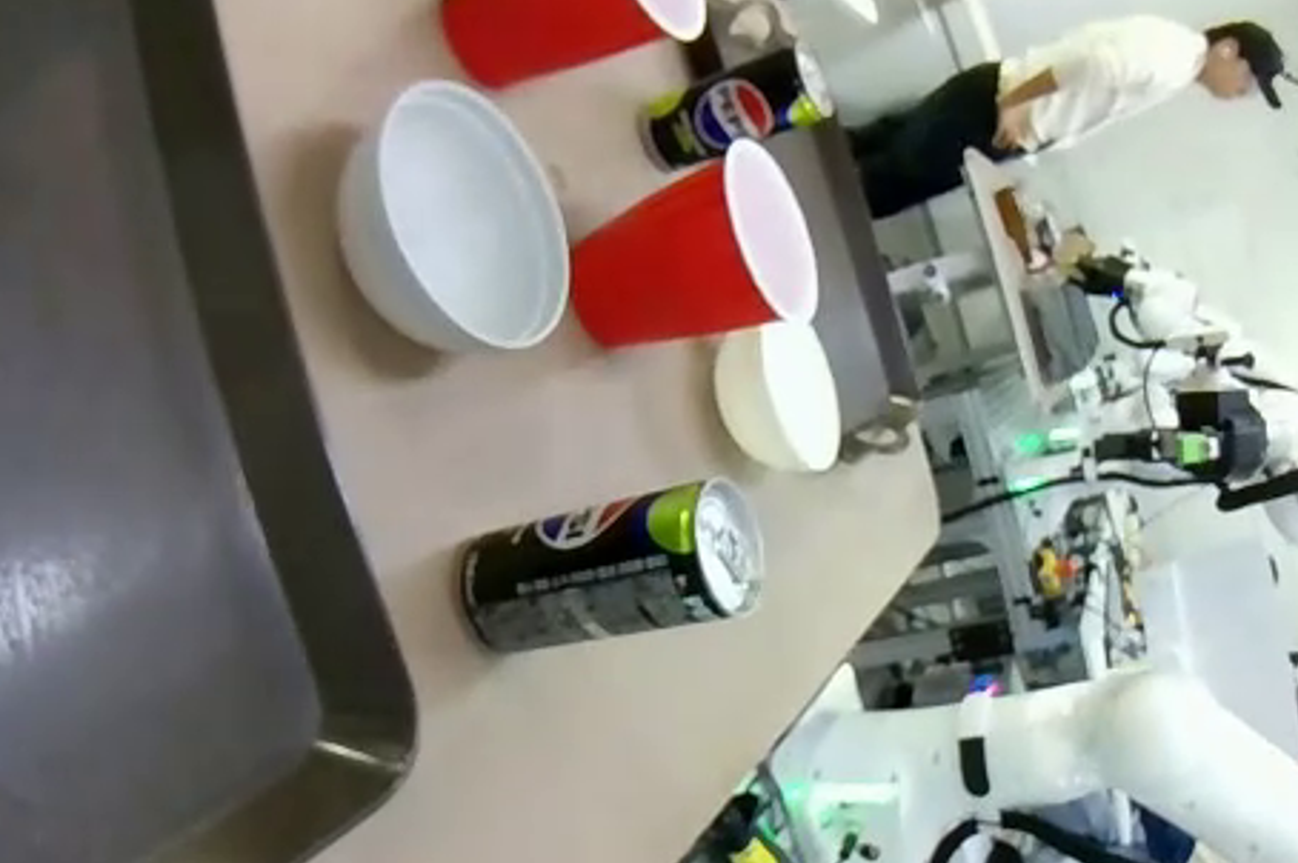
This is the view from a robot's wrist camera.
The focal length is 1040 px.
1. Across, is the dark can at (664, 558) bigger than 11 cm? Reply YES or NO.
NO
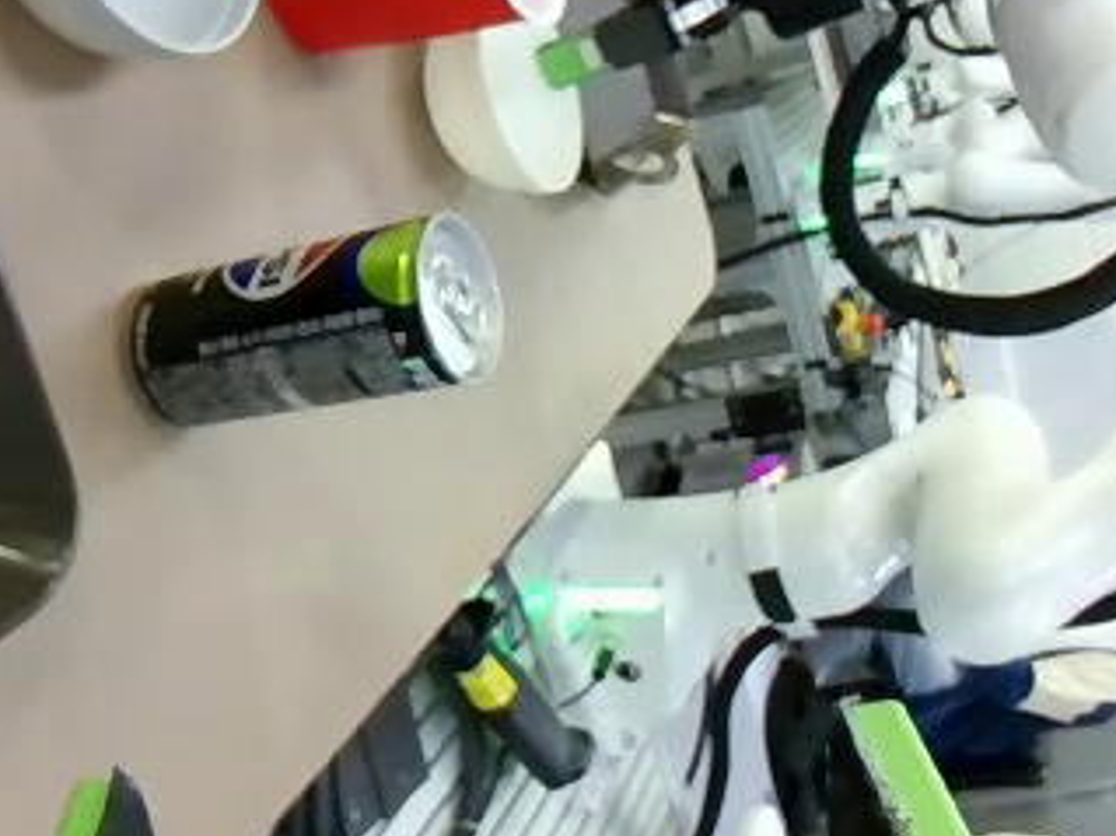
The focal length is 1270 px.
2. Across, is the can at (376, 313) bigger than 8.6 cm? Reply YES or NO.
NO
